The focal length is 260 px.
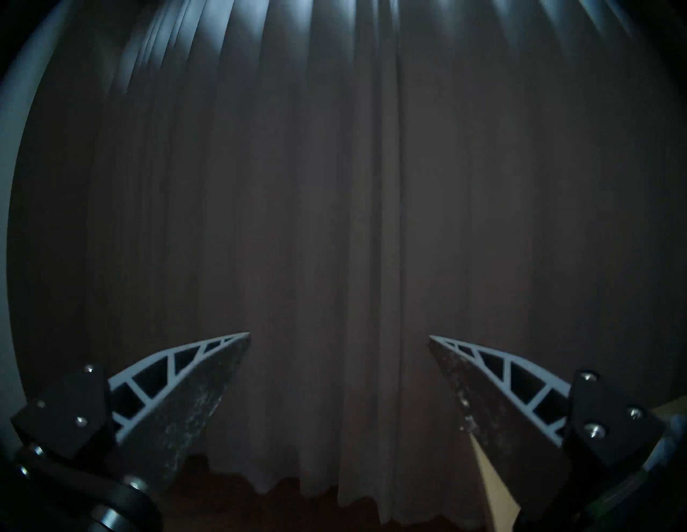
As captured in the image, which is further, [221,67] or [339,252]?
[221,67]

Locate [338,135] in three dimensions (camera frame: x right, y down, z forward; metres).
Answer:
(-0.004, -0.462, 0.902)

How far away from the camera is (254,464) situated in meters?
0.96

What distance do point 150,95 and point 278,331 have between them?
1407 mm

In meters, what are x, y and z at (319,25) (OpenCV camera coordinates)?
(-0.080, -0.971, 0.914)

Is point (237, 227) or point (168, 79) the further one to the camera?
point (168, 79)

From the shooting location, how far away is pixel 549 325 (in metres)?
0.73

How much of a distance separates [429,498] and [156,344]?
133.0 cm

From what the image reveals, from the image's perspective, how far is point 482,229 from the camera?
77.8 centimetres

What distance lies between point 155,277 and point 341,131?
1038mm

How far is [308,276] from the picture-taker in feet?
3.01

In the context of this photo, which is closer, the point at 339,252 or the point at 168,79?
the point at 339,252

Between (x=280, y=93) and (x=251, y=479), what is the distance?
157.8 cm

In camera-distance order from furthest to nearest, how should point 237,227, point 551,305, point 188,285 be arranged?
point 188,285
point 237,227
point 551,305

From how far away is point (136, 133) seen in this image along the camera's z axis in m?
1.20

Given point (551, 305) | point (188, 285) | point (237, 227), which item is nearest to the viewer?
point (551, 305)

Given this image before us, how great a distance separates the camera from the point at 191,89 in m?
1.07

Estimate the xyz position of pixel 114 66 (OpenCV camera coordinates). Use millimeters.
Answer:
(-1534, -1357, 1322)

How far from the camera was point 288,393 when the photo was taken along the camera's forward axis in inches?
39.10

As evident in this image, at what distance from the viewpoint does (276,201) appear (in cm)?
95.7

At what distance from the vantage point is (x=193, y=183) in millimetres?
1063

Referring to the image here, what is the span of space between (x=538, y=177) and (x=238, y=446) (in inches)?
59.29

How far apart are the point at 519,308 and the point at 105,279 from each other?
192.3 centimetres
